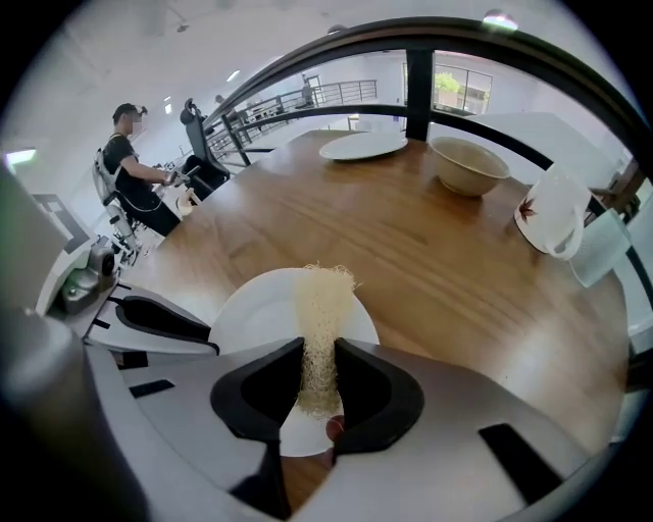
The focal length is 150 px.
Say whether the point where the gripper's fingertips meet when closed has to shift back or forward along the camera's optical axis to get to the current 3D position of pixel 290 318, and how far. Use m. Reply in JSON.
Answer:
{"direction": "forward", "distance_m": 0.020}

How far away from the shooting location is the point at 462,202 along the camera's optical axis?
154 millimetres

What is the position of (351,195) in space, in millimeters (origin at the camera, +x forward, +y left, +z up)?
(197, -34, 90)

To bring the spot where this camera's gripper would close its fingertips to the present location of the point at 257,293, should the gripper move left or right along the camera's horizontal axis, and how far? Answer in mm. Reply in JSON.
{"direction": "left", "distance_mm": 58}

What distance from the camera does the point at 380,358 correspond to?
0.224ft

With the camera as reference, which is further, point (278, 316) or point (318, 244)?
point (318, 244)

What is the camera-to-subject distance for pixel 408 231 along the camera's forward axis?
0.149m

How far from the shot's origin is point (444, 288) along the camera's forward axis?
114mm

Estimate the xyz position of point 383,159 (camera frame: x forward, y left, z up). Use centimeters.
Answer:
(23.4, -10.0, 18.0)

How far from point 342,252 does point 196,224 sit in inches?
12.52

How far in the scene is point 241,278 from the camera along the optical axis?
0.165 metres

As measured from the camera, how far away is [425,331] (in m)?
0.102

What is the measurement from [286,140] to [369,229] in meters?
3.614

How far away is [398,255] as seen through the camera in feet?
0.456

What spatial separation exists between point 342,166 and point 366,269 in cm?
20.1

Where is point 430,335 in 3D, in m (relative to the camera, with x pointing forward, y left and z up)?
(0.099, -0.080, -0.057)

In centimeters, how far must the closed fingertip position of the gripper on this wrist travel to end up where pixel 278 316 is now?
4.2

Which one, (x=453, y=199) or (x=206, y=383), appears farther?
(x=453, y=199)

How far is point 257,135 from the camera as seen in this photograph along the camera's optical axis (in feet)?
9.721

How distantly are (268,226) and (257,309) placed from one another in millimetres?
114

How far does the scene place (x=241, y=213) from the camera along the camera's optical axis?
0.236 meters

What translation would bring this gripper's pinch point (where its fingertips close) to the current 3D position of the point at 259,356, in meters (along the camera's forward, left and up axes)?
(-0.037, 0.027, 0.004)

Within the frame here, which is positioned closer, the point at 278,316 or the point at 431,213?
the point at 278,316

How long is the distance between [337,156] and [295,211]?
14.6cm

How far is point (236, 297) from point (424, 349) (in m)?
0.170

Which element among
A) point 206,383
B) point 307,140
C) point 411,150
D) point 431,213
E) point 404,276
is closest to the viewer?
point 206,383

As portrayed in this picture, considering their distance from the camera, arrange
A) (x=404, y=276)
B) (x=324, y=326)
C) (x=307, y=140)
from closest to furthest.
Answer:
(x=324, y=326) → (x=404, y=276) → (x=307, y=140)
